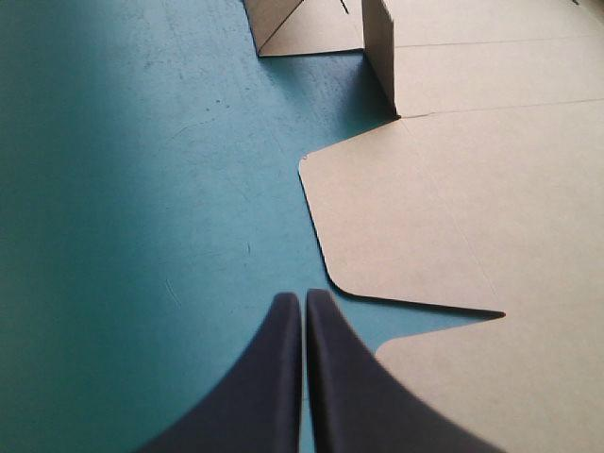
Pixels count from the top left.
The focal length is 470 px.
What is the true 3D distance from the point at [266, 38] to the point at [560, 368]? The point at [266, 38] and the point at [560, 368] sit about 35.1 centimetres from each other.
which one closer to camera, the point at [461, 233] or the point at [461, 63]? Weighing the point at [461, 233] against the point at [461, 63] for camera distance, the nearer is the point at [461, 233].
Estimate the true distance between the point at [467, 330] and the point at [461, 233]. The distance separating the point at [467, 330] and the point at [461, 233] is roughly 7.2 centimetres.
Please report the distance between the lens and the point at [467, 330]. The camera depth at the point at [467, 330] is 27.9 centimetres.
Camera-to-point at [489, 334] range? The point at [489, 334] sits 27.8 centimetres from the camera.
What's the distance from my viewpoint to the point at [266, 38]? As far as I can tell, the point at [266, 38] is 43.9 centimetres from the camera.
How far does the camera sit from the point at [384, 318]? Along the camera's viewing axis, the point at [384, 318] is 28.0 centimetres out.
